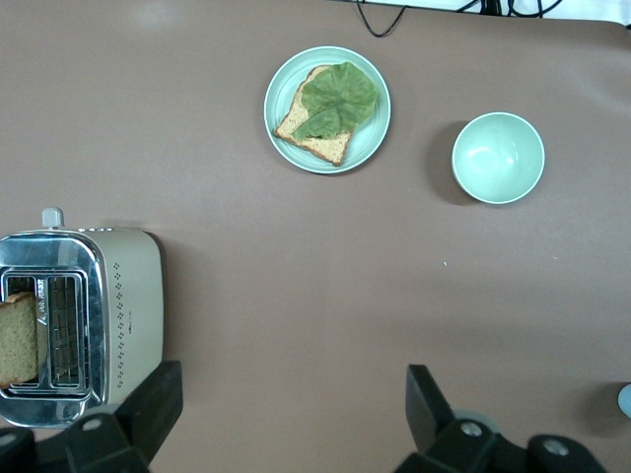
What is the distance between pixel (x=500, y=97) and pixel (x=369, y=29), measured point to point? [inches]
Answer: 9.4
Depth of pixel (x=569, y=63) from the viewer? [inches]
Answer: 23.7
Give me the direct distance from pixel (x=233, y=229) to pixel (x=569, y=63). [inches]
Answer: 23.7
